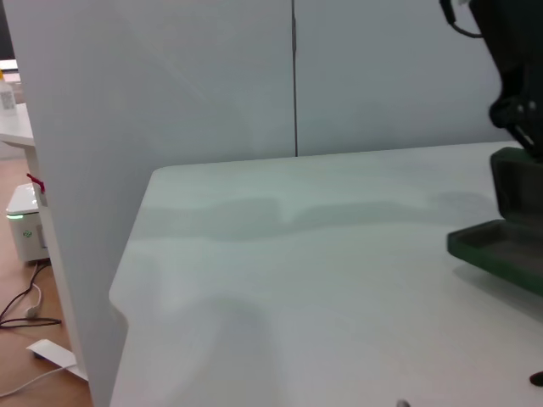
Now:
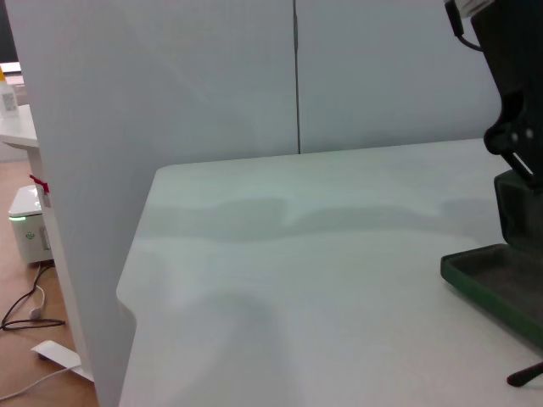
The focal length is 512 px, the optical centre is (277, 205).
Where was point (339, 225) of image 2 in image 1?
[335, 228]
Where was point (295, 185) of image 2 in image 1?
[291, 187]
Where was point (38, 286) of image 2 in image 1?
[35, 284]
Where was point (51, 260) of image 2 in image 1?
[47, 259]
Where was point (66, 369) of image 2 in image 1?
[61, 368]
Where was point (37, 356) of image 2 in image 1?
[33, 355]
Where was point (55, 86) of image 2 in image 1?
[52, 86]
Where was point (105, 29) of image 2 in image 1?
[103, 29]
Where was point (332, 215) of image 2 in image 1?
[327, 219]
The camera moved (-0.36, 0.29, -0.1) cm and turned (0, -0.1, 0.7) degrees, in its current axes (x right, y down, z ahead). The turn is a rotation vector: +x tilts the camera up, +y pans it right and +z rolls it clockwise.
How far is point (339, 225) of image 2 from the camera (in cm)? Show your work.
In image 1: (335, 228)
Lens distortion: small
With the camera's turn undone = (335, 228) rotated by (0, 0.1, -0.7) degrees = (336, 227)
Shift in x = 336 − 339 = -3 px, too small to triangulate
Estimated depth ≈ 54.6 cm
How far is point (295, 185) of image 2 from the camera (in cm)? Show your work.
In image 1: (291, 187)
Lens distortion: small
With the camera's turn undone = (291, 187) rotated by (0, 0.1, -0.7) degrees = (292, 187)
Shift in x = 292 − 295 = -3 px, too small to triangulate
Estimated depth ≈ 67.5 cm
